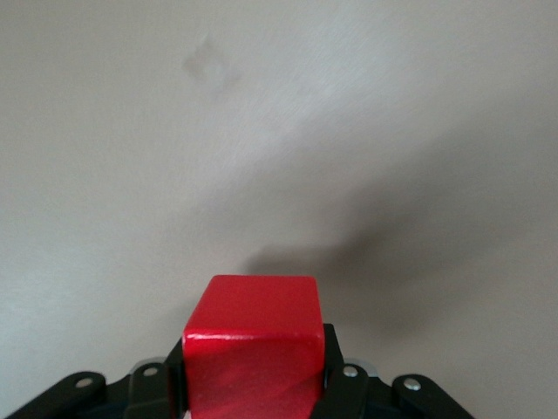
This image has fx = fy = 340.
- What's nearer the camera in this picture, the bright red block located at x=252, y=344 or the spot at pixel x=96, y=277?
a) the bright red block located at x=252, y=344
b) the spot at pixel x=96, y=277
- a)
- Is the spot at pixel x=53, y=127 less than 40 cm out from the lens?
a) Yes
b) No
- a)
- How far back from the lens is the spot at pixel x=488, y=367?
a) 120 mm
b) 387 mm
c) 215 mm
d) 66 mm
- c)
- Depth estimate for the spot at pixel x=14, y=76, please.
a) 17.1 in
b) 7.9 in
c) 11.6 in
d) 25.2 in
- b)
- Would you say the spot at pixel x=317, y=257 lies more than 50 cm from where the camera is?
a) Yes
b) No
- b)
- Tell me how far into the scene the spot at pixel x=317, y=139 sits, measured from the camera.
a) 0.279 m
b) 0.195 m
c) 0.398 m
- b)
